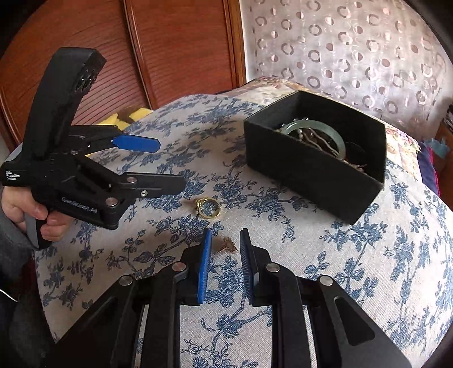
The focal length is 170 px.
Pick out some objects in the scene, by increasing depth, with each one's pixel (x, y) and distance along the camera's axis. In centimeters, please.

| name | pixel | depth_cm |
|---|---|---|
| black box | [337, 187] | 11.4 |
| gold ring | [207, 207] | 15.9 |

